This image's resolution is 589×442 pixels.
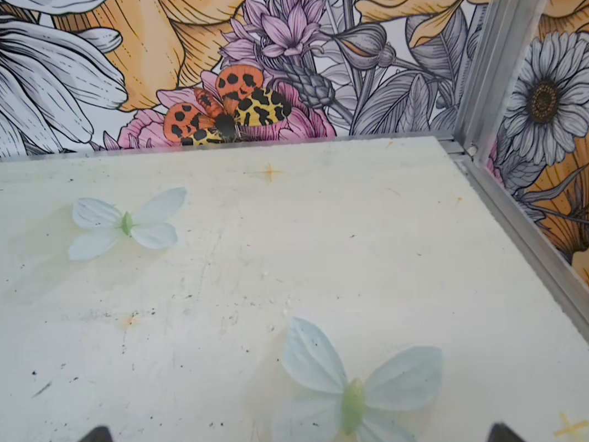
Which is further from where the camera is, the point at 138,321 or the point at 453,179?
the point at 453,179

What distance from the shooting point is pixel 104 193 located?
14.51 inches

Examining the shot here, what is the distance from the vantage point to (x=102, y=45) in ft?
1.282

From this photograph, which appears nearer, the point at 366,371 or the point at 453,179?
the point at 366,371

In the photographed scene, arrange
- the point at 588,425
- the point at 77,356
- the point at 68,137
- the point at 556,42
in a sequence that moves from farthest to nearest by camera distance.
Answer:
the point at 68,137 → the point at 556,42 → the point at 77,356 → the point at 588,425

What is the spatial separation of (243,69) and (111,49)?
13.6 centimetres

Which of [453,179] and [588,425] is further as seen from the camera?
[453,179]

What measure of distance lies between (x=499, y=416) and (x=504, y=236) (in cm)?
15.8

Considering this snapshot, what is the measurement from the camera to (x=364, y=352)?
0.241m

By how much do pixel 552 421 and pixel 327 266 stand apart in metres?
0.168

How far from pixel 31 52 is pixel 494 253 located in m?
0.479

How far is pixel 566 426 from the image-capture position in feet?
0.680

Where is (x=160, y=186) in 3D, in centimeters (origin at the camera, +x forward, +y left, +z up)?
(37.5, 13.4, 3.1)

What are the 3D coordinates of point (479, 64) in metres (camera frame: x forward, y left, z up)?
(0.434, -0.215, 0.169)

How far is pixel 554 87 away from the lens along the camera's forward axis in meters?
0.369

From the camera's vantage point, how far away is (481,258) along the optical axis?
30.3cm

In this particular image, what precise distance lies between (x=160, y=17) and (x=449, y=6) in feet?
0.997

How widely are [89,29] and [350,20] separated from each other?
0.267m

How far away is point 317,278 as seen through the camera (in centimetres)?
28.8

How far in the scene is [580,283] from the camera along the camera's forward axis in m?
0.347

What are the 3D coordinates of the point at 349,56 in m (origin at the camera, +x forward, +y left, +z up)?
(0.427, -0.063, 0.174)

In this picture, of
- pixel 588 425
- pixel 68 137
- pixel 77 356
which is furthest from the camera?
pixel 68 137

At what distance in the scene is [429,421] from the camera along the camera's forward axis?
21.0cm
